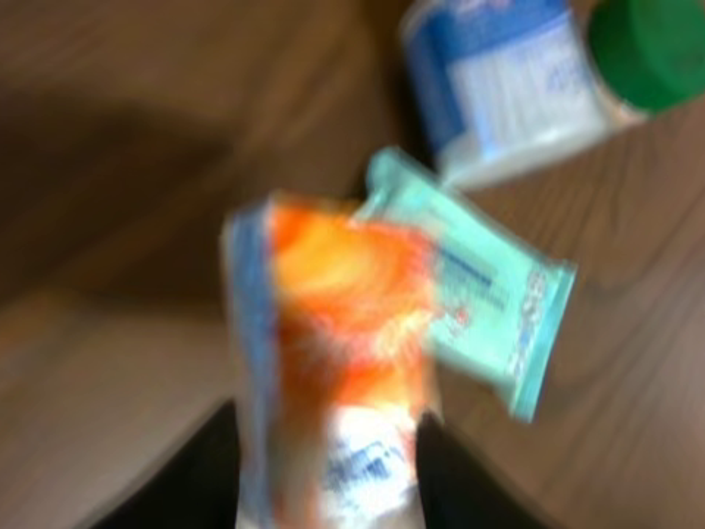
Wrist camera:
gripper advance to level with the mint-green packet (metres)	0.13
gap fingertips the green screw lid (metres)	0.23
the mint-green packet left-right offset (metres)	right: 0.09
